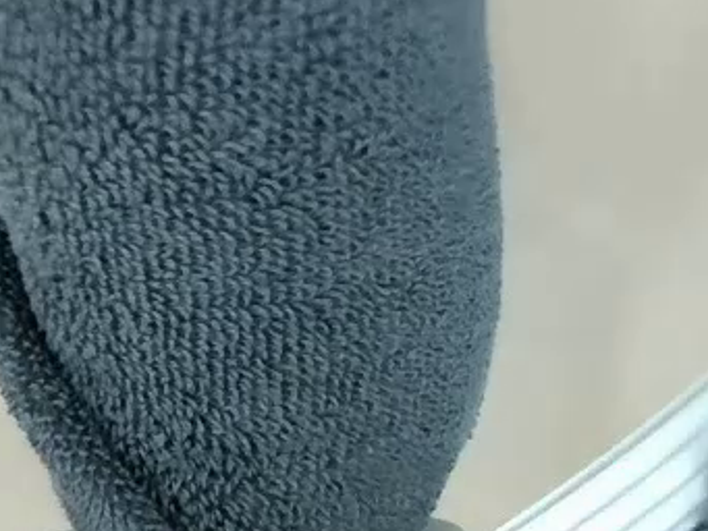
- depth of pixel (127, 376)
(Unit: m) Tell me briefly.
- From where the picture was taken, pixel (127, 376) is about 0.083 meters away.
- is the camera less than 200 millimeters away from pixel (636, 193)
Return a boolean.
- false
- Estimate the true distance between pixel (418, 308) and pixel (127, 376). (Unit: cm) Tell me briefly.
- A string stretched from pixel (418, 308) to pixel (127, 376) would measure 3.5 centimeters.
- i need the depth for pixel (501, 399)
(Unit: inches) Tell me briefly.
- Pixel (501, 399) is at a depth of 12.3 inches.
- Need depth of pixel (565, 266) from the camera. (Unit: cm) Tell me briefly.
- The range from the camera to pixel (565, 266) is 30.0 centimeters.
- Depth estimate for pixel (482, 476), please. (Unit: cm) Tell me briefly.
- Measured from the camera, pixel (482, 476) is 32.0 centimeters away.
